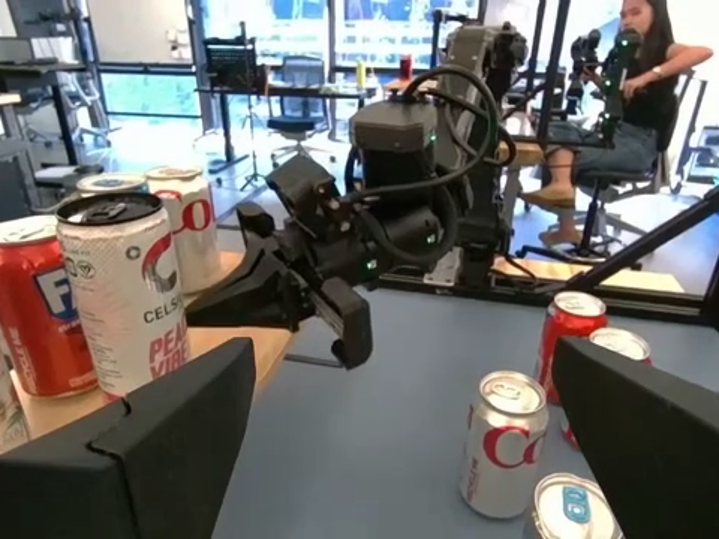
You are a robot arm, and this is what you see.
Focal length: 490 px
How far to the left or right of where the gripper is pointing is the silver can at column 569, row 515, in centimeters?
Right by 11.8 cm.
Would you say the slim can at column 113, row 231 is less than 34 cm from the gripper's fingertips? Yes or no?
Yes.
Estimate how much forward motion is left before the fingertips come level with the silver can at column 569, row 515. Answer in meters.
0.130 m.
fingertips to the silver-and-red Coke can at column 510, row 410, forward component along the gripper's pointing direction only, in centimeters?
23.6 cm.
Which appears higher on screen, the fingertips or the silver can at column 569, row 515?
The fingertips.
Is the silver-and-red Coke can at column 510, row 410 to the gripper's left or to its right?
Right.
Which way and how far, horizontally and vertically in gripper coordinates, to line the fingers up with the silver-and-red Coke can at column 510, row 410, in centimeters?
Right by 11.1 cm, down by 18.4 cm.
